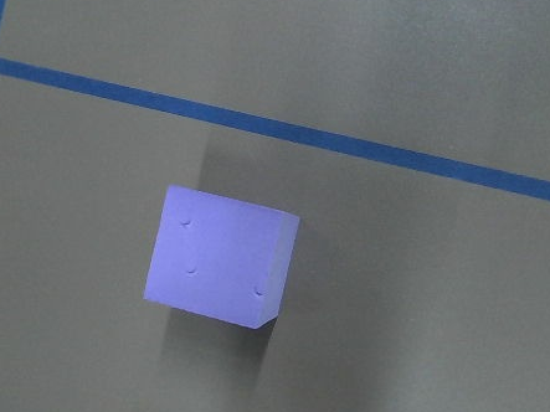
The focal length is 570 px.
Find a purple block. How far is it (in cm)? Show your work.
Position in the image: (217, 256)
Edge pixels: (207, 317), (235, 200)
Apparent size = √((235 − 207)² + (317 − 200)²) = 120 px
Real size ≈ 6.0 cm
Distance from the camera = focal length × real size ÷ apparent size = 570 × 6.0 ÷ 120 = 28.5 cm
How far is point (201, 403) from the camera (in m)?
0.349
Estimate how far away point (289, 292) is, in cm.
33.8
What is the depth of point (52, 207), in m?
0.364
